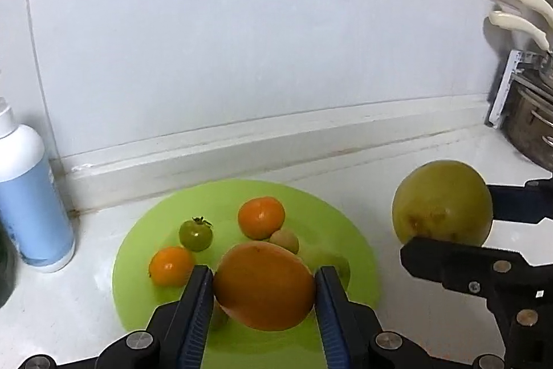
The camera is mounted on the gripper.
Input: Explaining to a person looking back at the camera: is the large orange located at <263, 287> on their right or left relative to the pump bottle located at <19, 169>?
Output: Left
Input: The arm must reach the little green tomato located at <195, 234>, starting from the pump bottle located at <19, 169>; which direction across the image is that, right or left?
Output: Right
